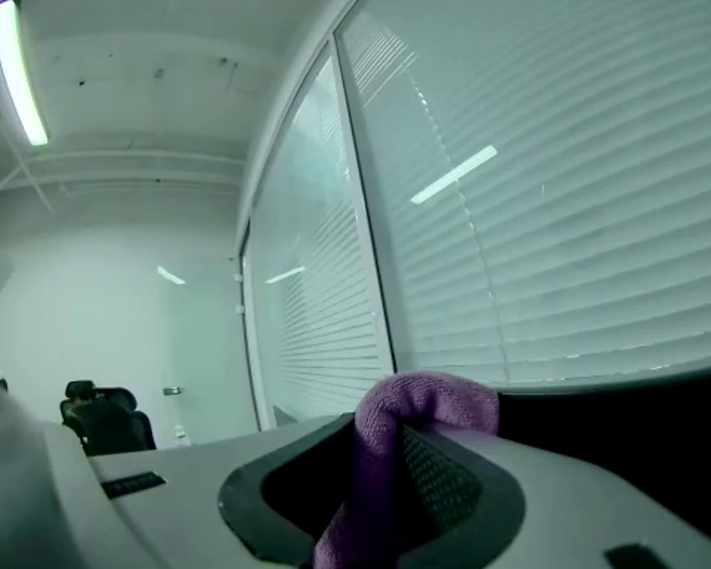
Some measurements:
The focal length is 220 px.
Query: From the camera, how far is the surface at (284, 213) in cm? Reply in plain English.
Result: About 83.6 centimeters from the camera.
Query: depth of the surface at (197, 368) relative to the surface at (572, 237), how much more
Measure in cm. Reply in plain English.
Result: Around 171.5 centimeters, I think.
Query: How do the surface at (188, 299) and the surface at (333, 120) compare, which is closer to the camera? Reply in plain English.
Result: The closer one is the surface at (333, 120).
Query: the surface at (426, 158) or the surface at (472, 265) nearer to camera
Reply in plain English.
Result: The surface at (472, 265) is nearer the lens.
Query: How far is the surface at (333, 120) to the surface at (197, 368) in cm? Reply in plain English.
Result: Straight line: 234.2 centimeters.
